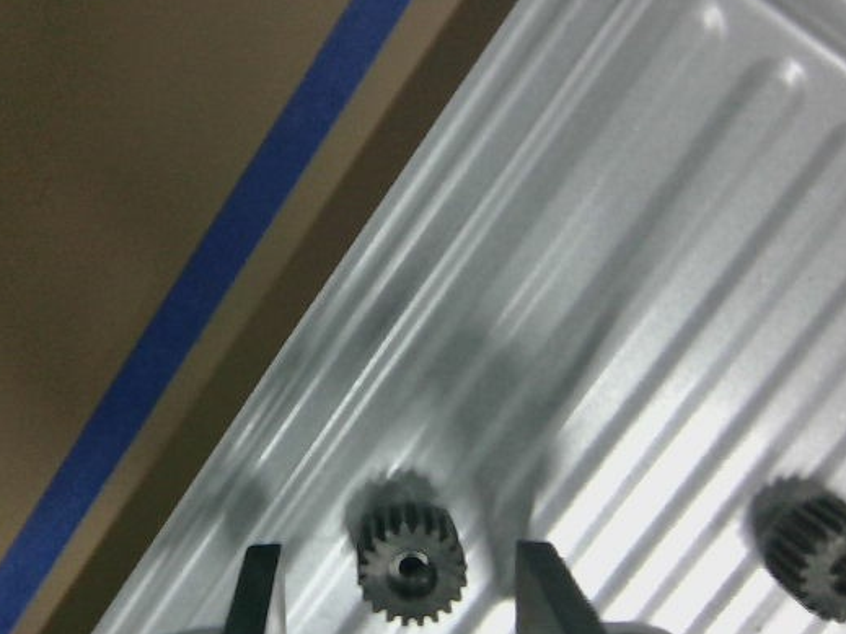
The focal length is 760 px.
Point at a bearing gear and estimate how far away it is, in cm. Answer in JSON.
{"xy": [409, 550], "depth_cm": 14.6}
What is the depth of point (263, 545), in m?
0.155
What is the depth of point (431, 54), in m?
0.146
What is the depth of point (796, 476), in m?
0.153
